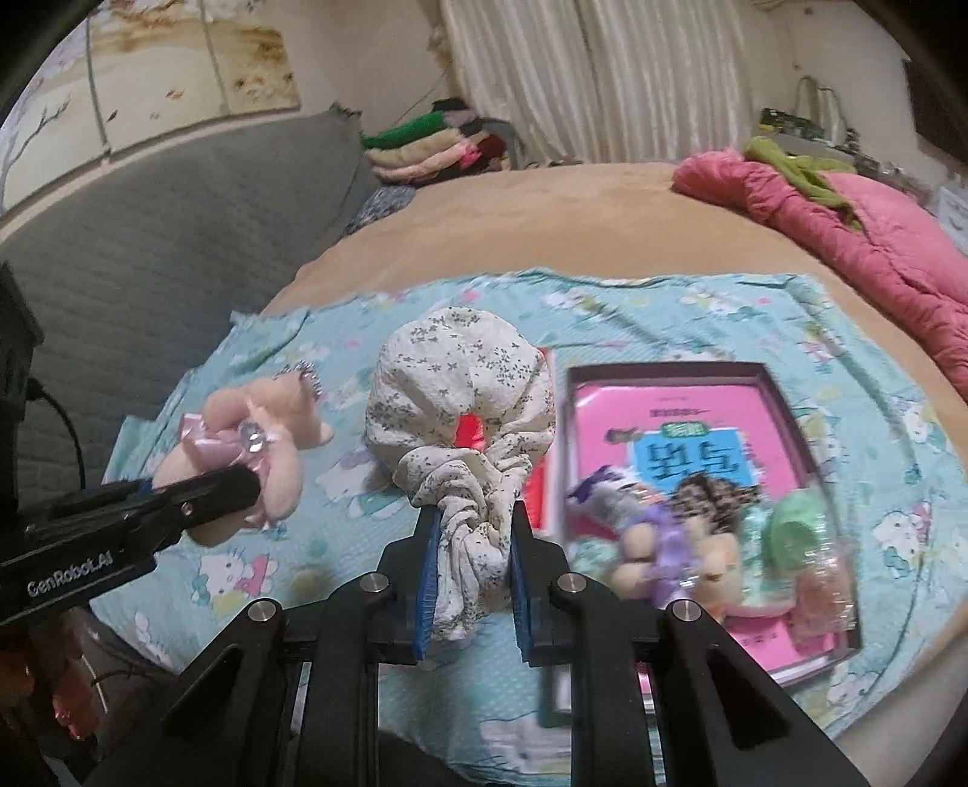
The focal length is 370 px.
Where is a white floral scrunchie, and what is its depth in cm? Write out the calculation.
Location: (460, 394)
Edge pixels: (373, 456), (521, 493)
Apparent size = √((521 − 373)² + (493 − 456)²) = 153 px
Real size ≈ 4.9 cm
Distance from the camera = focal length × real size ÷ apparent size = 370 × 4.9 ÷ 153 = 11.8 cm
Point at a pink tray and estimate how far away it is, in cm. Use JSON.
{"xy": [611, 394], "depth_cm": 35.7}
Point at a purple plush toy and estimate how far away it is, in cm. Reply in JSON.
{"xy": [660, 539], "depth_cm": 17.5}
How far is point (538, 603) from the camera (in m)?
0.07
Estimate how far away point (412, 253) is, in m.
0.82
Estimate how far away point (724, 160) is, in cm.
70.6
